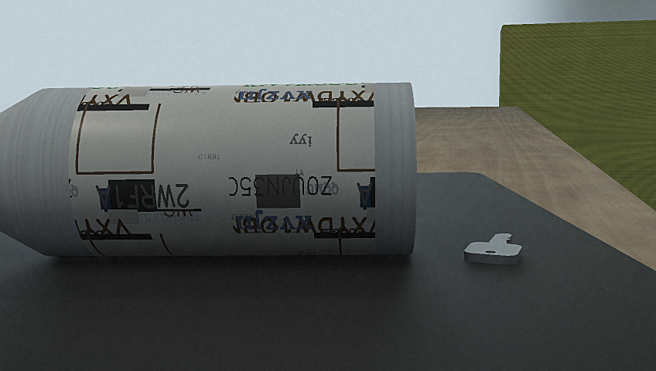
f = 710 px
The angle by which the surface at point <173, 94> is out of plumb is 66 degrees.
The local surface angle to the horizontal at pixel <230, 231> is 57 degrees.
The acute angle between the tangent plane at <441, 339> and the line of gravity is 90 degrees.
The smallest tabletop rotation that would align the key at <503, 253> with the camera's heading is 23 degrees.
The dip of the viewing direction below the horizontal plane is 8 degrees.
